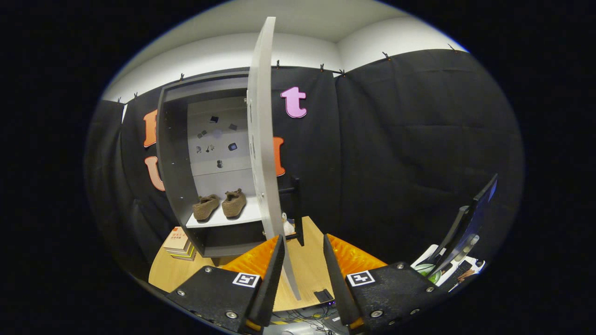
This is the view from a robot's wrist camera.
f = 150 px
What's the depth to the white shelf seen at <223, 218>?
51.4 cm

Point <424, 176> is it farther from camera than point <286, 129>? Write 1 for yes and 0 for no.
0

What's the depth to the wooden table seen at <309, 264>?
58.6 cm

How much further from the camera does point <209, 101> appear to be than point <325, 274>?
7.9 cm

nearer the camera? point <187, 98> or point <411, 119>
point <187, 98>

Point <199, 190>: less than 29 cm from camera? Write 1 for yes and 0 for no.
0

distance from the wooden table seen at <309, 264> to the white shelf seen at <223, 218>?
44.9 cm

